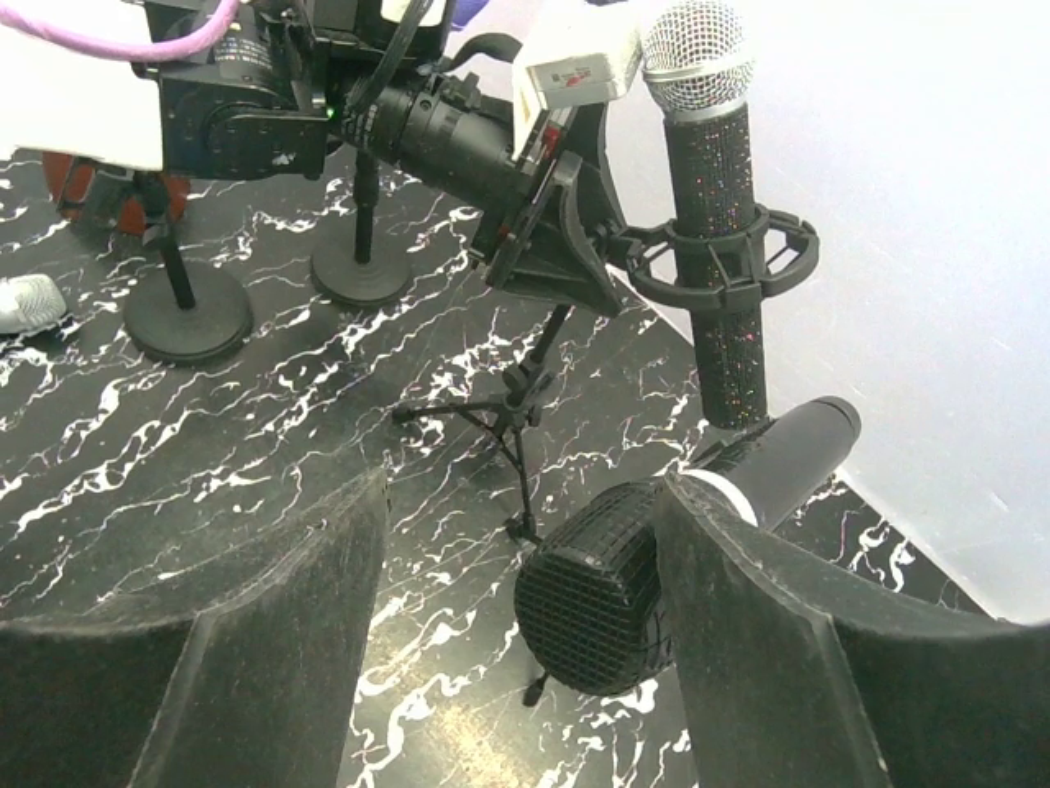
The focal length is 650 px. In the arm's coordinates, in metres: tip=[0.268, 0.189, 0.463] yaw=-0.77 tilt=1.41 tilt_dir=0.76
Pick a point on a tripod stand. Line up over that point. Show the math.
Tripod stand: pixel (515, 411)
Where the gripper would land: (392, 700)
Gap right in the image ≈ 0.079 m
Gap up in the image ≈ 0.229 m
Image right, in the arm's axes = (cos(yaw), sin(yaw)) = (cos(-0.77), sin(-0.77)) = (0.718, -0.696)
Image up, in the arm's axes = (-sin(yaw), cos(yaw)) = (0.696, 0.718)
Move = gap right × image right + gap up × image up = 0.079 × (0.718, -0.696) + 0.229 × (0.696, 0.718) = (0.216, 0.109) m
Target = tip + move = (0.268, 0.189) + (0.216, 0.109) = (0.484, 0.298) m
Length of the move = √(0.216² + 0.109²) = 0.242 m
Lined up already (within 0.02 m)? 0.242 ≥ 0.02, so no
